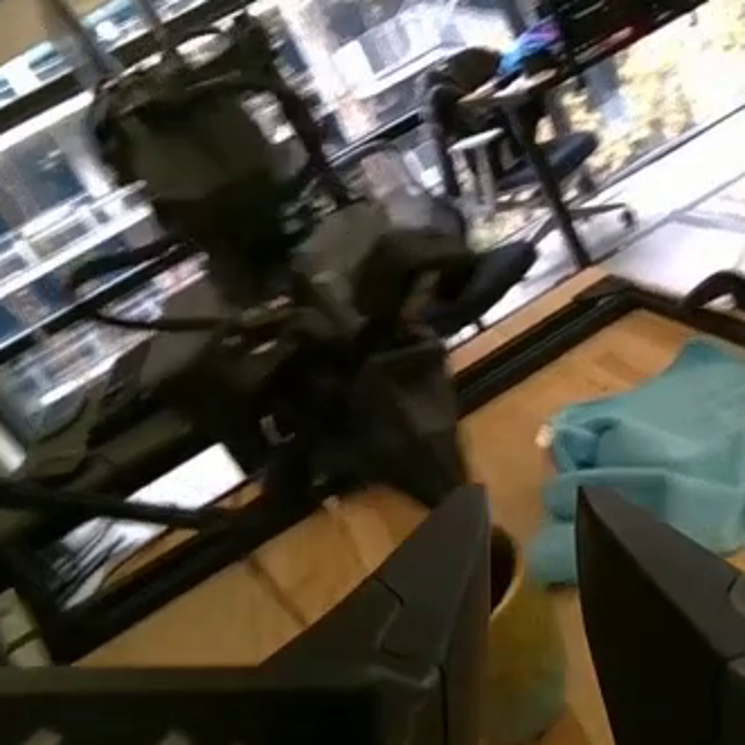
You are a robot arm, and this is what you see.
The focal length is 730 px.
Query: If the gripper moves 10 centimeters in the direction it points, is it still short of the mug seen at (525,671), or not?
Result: yes
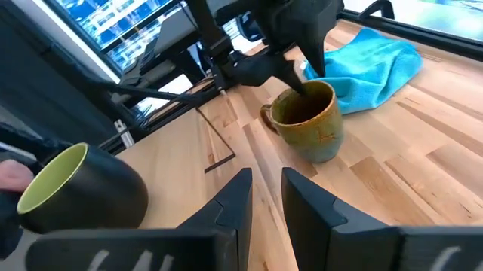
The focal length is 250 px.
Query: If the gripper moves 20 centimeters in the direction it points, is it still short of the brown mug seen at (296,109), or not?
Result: yes
